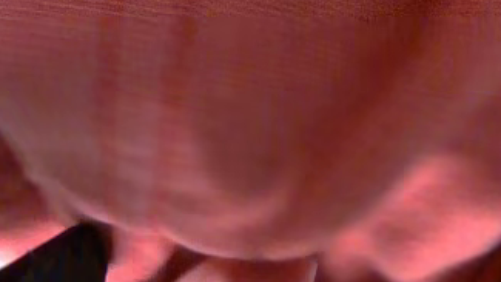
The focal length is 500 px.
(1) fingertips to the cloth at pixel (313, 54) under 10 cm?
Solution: yes
